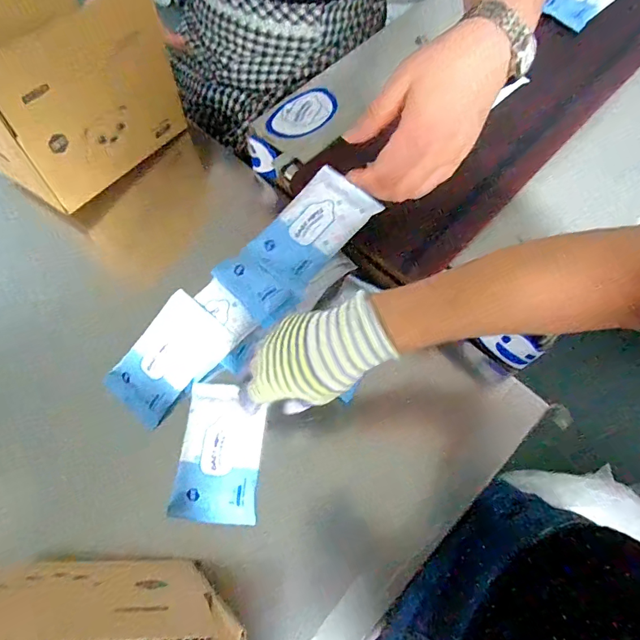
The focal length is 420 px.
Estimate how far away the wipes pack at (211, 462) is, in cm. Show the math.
Endpoints: (225, 384), (210, 524)
True size: about 14.4 cm
Apparent size = sqrt((225 - 210)^2 + (524 - 384)^2) = 141 px
Depth = focal length * true size / apparent size = 420 * 14.4 / 141 = 42.9 cm
